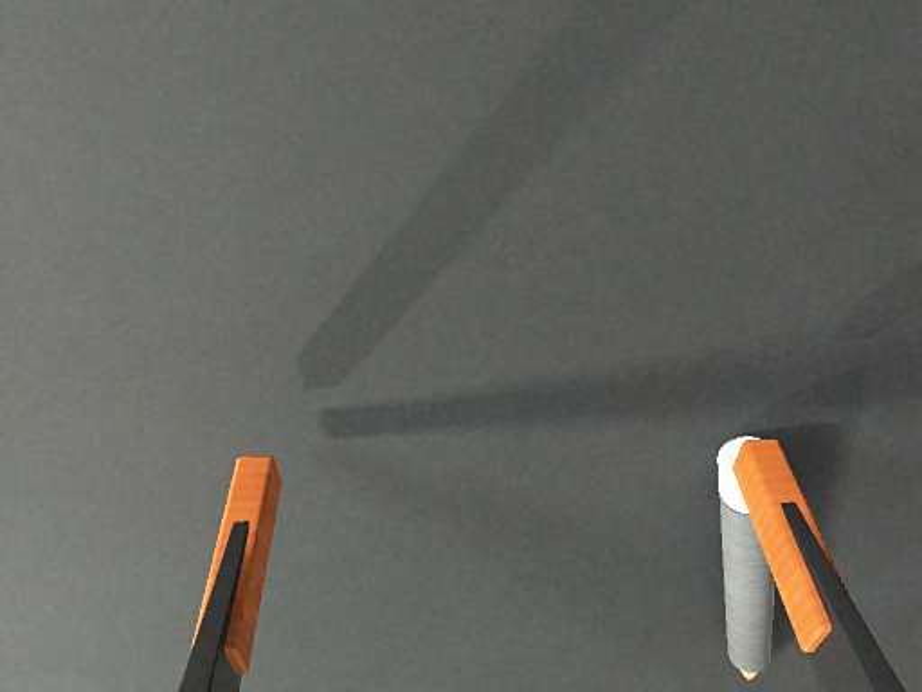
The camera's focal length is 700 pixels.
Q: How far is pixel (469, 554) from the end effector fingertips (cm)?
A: 4.9 centimeters
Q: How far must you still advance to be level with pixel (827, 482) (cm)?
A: 1.3 centimeters
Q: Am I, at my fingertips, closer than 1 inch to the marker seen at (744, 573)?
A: no
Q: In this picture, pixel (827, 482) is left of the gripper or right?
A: right
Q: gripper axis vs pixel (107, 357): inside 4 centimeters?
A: no
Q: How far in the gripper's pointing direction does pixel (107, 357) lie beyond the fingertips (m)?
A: 0.008 meters
